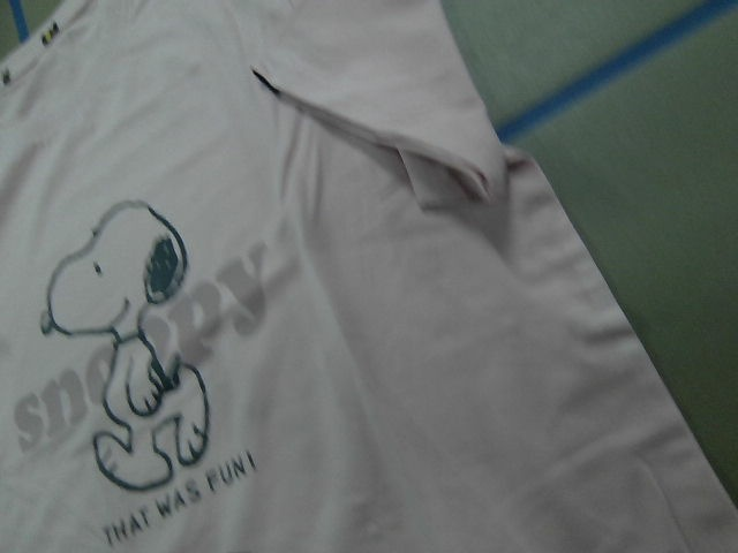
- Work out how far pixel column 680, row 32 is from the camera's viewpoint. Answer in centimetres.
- about 22.7 cm
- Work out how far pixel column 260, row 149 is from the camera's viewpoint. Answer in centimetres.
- about 30.1 cm
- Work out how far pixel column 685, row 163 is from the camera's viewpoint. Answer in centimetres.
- about 21.9 cm
